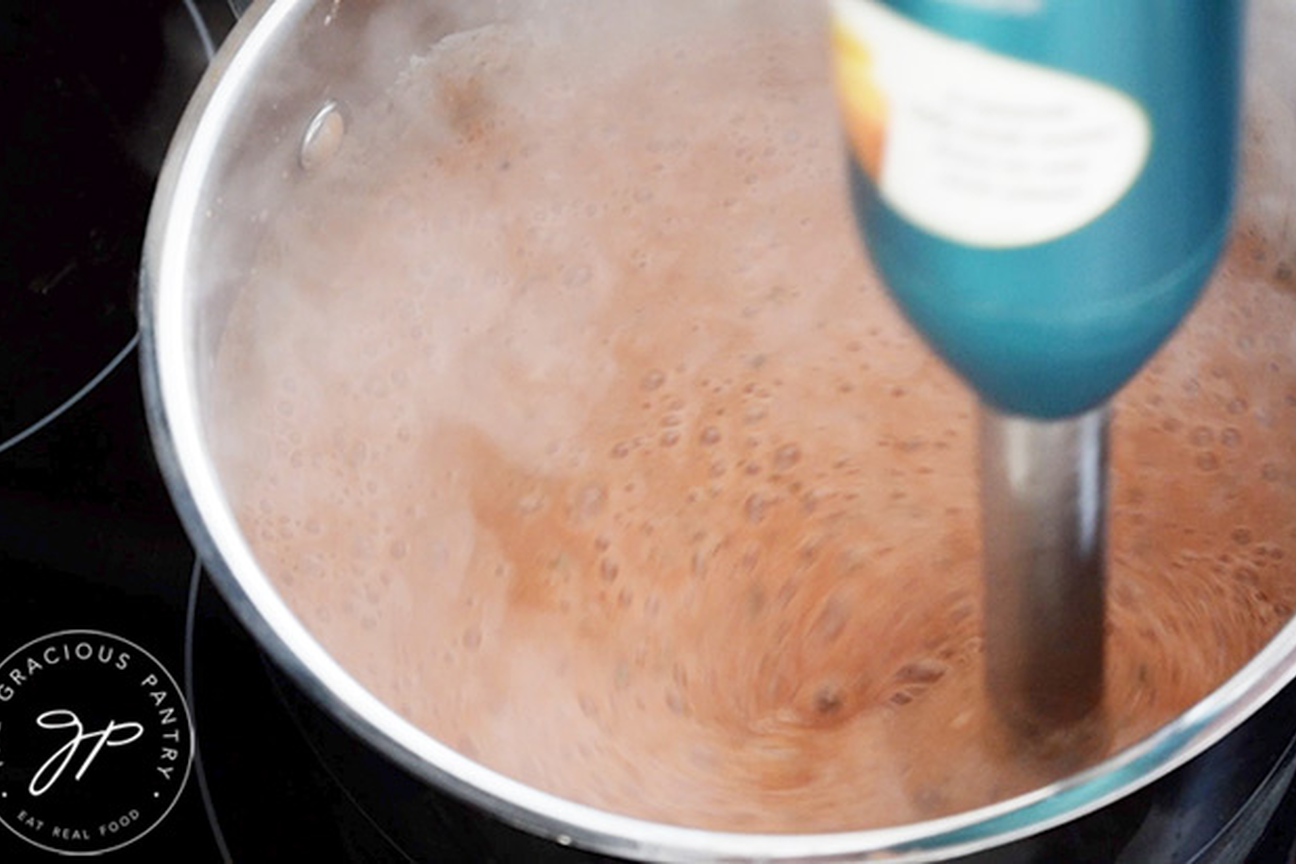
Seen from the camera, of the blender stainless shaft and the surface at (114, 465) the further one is the surface at (114, 465).
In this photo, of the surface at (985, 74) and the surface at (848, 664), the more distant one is the surface at (848, 664).
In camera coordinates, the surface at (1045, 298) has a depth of 47.7cm.
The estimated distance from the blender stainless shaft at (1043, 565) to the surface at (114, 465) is 30.3cm.
